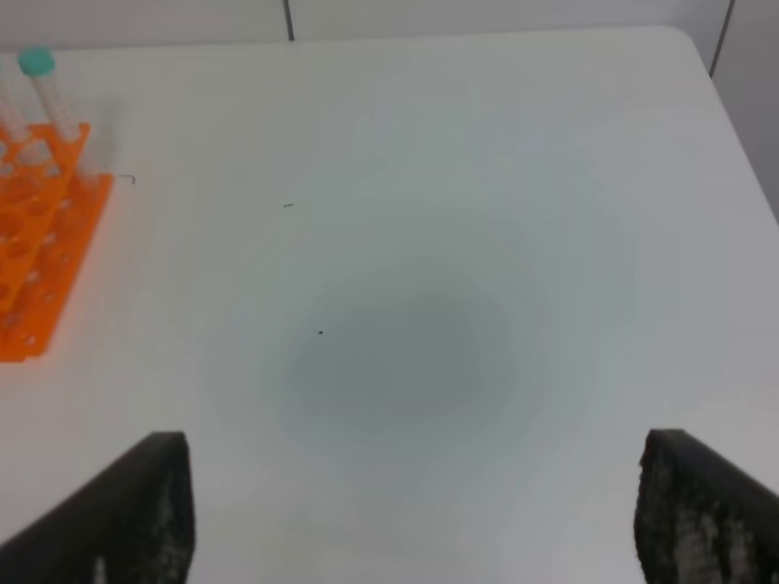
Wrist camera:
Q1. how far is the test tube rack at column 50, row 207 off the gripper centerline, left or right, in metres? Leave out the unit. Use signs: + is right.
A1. -0.220

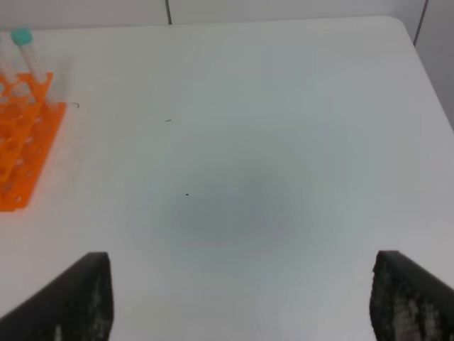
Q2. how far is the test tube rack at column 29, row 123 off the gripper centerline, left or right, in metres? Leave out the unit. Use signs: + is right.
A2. -0.219

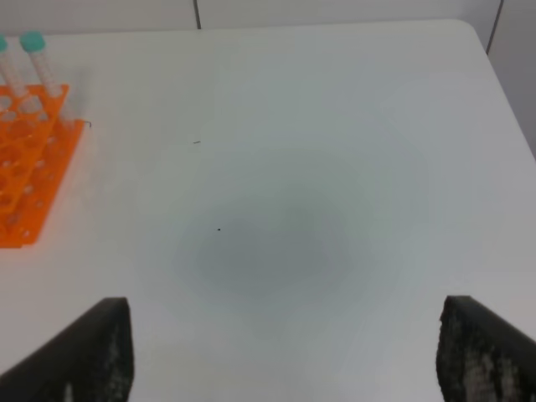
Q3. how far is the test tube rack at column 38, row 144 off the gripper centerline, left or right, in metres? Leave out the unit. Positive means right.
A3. -0.218

